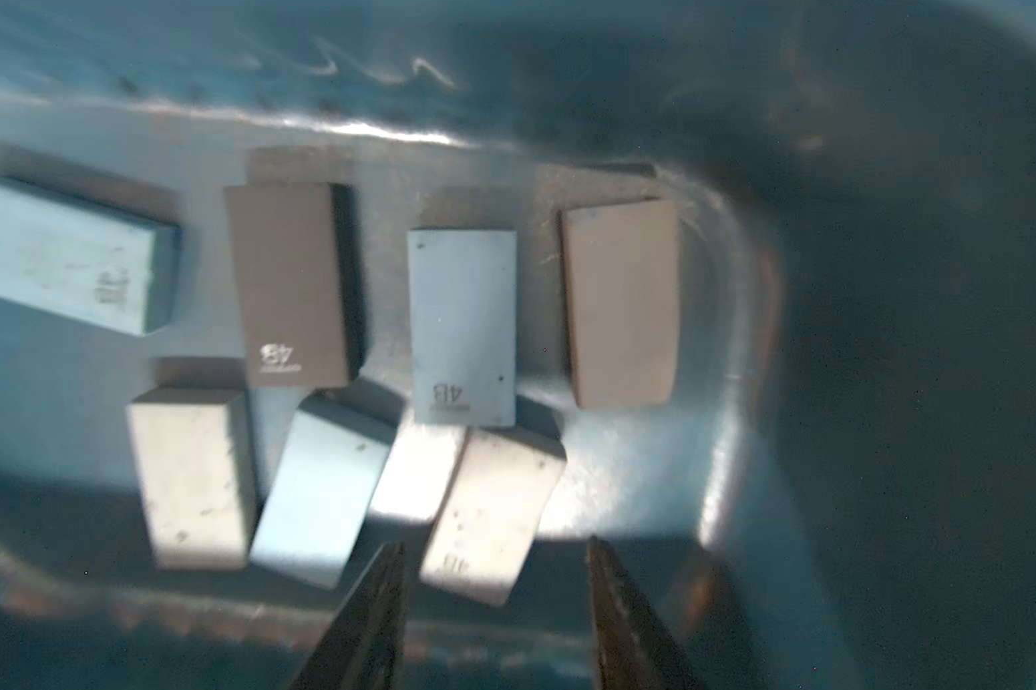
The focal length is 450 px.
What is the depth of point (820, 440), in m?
0.10
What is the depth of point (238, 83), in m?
0.09
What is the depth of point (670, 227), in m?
0.10
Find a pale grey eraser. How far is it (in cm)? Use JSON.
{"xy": [489, 516], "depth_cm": 11.5}
